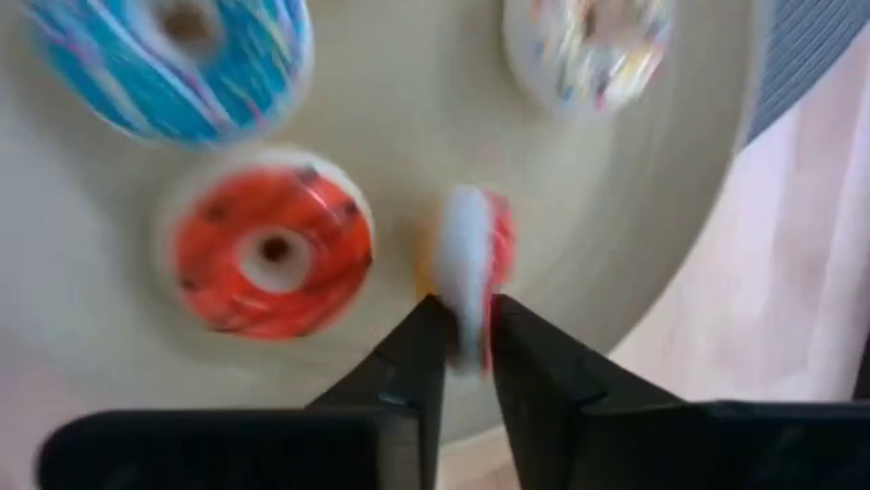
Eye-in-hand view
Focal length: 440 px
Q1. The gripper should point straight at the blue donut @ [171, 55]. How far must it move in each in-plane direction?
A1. 6.0 centimetres left and 6.0 centimetres up to line up with the blue donut @ [171, 55].

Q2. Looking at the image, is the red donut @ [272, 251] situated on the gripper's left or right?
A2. My answer: left.

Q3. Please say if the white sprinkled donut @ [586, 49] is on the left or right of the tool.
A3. Looks like right.

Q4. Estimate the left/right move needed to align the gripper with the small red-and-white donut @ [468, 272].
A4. For the small red-and-white donut @ [468, 272]: 0.3 centimetres left.

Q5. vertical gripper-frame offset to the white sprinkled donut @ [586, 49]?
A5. That's 6.3 centimetres up, gripper frame.

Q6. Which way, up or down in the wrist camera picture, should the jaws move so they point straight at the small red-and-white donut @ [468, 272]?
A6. The answer is up.

